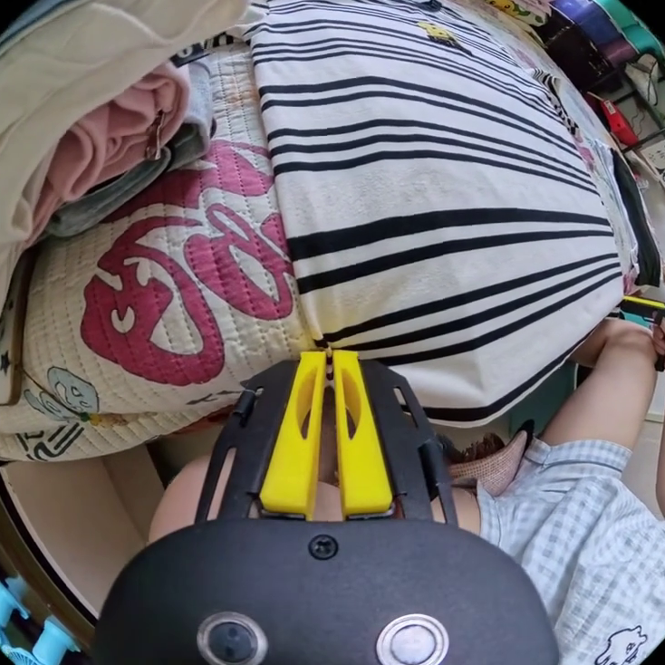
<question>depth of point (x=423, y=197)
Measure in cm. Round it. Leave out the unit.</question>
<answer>19</answer>
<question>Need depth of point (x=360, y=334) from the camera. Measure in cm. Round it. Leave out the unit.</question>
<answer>18</answer>
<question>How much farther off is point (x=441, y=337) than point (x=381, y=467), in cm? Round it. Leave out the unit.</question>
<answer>12</answer>
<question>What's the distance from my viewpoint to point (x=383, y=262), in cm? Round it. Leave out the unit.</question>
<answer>18</answer>
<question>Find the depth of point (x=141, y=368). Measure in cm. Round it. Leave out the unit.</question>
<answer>15</answer>
